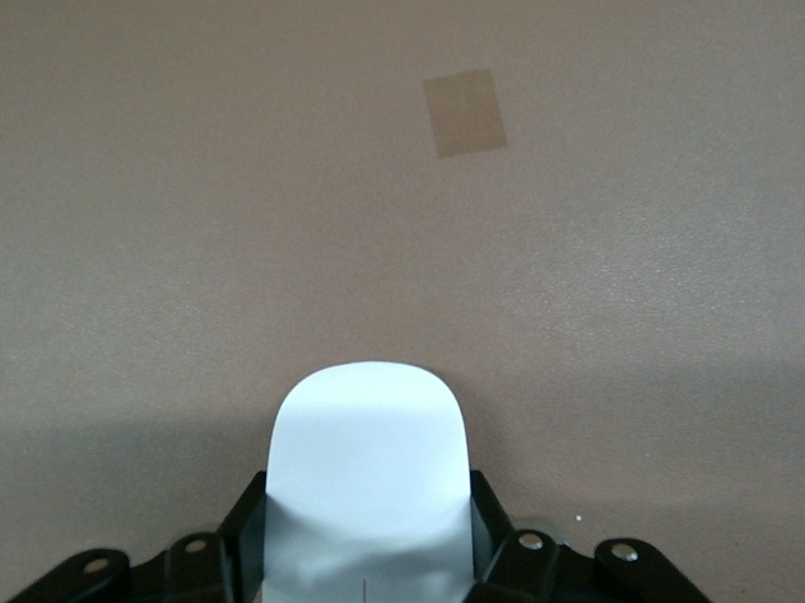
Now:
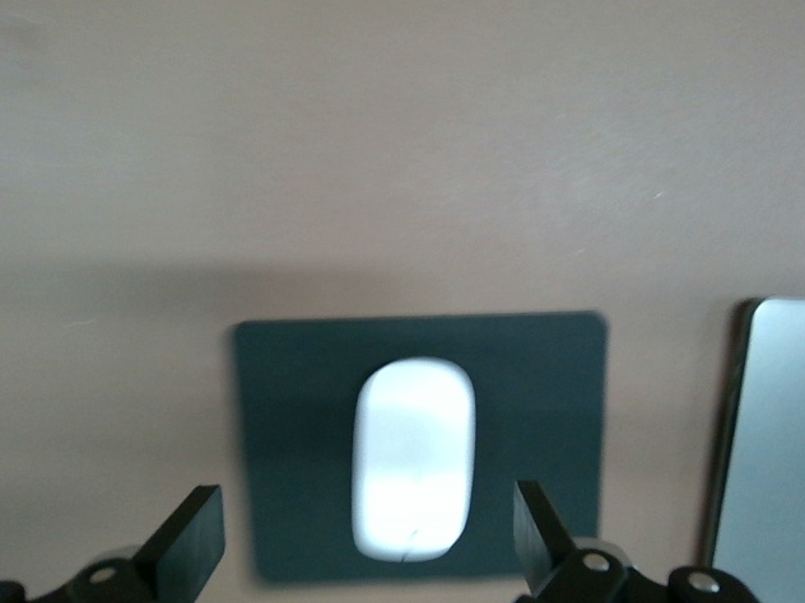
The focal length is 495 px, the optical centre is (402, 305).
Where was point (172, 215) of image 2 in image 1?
[739, 325]
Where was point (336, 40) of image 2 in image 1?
out of view
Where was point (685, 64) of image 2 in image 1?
out of view
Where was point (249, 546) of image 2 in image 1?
out of view
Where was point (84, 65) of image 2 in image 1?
[583, 123]
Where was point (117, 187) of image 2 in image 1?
[645, 291]
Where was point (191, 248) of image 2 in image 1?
[778, 376]
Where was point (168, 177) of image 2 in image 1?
[726, 266]
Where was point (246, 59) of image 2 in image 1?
out of view
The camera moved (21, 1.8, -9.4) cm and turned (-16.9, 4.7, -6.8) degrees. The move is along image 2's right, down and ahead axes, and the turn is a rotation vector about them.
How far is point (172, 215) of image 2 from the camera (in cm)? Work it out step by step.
In image 1: (739, 325)
Lens distortion: small
With the camera's turn undone = (739, 325) rotated by (16.9, -4.7, 6.8) degrees = (692, 216)
Parallax in x = 692 - 172 = 520 px
Pixels from centre = 692 - 402 = 290 px
Depth = (focal length · move right - pixels from centre · move ahead) / parallax = (495 · 21 - 290 · (-9.4)) / 520 = (10395 - (-2726)) / 520 = 13121 / 520 = 25.2 cm
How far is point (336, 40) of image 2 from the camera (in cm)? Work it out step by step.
In image 1: out of view, so can't triangulate
Depth ≈ 23.7 cm
